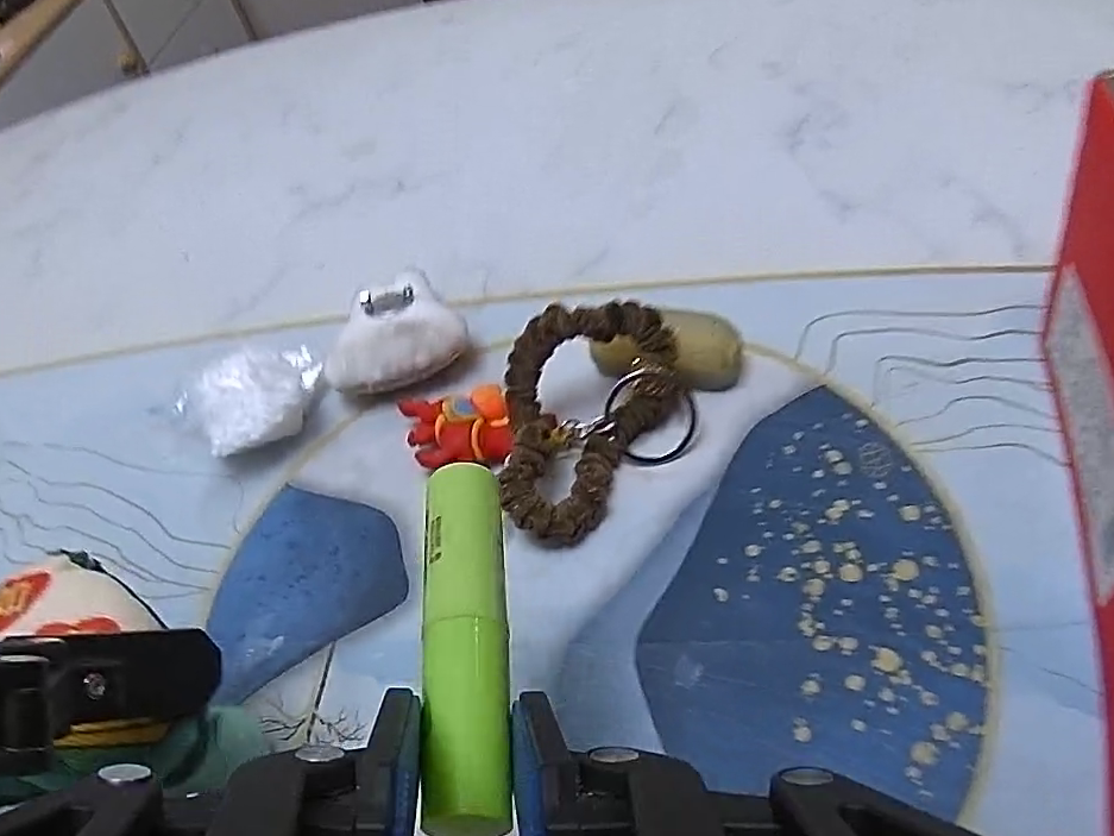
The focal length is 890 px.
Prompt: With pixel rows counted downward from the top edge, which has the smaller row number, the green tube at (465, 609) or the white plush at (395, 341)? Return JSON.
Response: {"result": "the white plush"}

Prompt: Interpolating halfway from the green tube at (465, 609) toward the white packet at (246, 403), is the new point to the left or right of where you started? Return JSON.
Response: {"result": "left"}

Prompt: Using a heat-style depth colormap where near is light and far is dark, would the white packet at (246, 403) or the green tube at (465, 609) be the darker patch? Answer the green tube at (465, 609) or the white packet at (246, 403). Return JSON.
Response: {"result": "the white packet"}

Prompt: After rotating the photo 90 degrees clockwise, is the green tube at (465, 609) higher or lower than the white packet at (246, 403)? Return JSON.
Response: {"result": "lower"}

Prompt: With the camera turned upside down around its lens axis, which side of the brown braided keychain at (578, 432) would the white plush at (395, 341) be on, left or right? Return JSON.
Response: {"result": "right"}

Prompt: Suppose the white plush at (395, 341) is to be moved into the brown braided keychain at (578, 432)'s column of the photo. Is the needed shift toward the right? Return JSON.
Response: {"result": "yes"}

